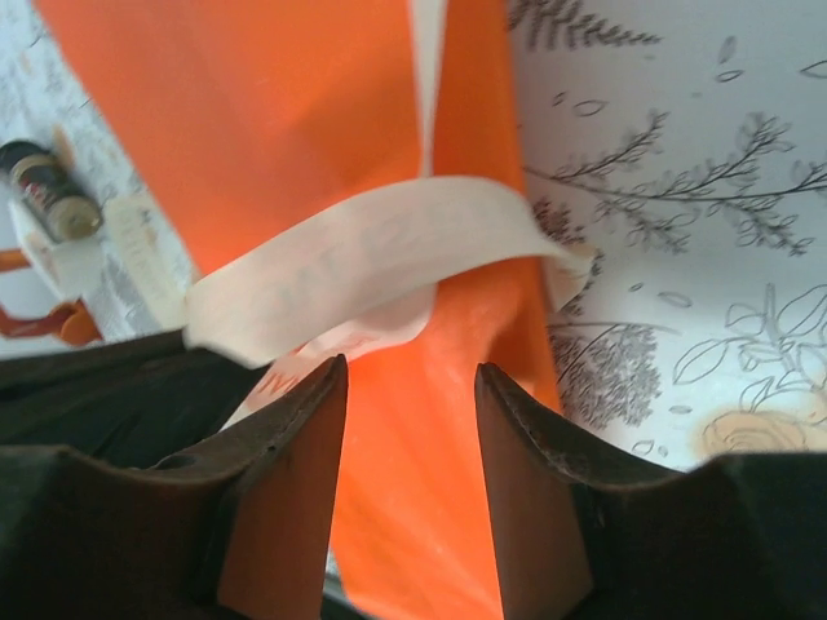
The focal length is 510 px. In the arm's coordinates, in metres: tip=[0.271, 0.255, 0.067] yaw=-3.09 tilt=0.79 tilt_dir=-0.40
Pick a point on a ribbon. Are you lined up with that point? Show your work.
Ribbon: pixel (375, 252)
Spot straight below the gripper: (462, 337)
Offset right in the picture ≈ 0.004 m
Offset up in the picture ≈ 0.047 m
Picture right, in the arm's axes = (cos(yaw), sin(yaw)) = (cos(-3.09), sin(-3.09)) = (-0.999, -0.052)
Picture up, in the arm's axes = (-sin(yaw), cos(yaw)) = (0.052, -0.999)
Move = offset right * picture right + offset up * picture up = 0.004 * (-0.999, -0.052) + 0.047 * (0.052, -0.999) = (-0.002, -0.047) m
New position = tip + move = (0.271, 0.255) + (-0.002, -0.047) = (0.269, 0.208) m
Distance to move = sqrt((-0.002)^2 + (-0.047)^2) = 0.047 m
Lined up (within 0.02 m)? 0.047 >= 0.02, so no
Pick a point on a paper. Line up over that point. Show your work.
Paper: pixel (401, 491)
Spot straight below the gripper: (462, 337)
Offset right in the picture ≈ -0.027 m
Offset up in the picture ≈ -0.097 m
Picture right, in the arm's axes = (cos(yaw), sin(yaw)) = (cos(-3.09), sin(-3.09)) = (-0.999, -0.052)
Picture up, in the arm's axes = (-sin(yaw), cos(yaw)) = (0.052, -0.999)
Move = offset right * picture right + offset up * picture up = -0.027 * (-0.999, -0.052) + (-0.097) * (0.052, -0.999) = (0.022, 0.098) m
New position = tip + move = (0.271, 0.255) + (0.022, 0.098) = (0.293, 0.353) m
Distance to move = sqrt(0.022^2 + 0.098^2) = 0.100 m
Lined up to begin with (within 0.02 m)? 0.100 >= 0.02, so no
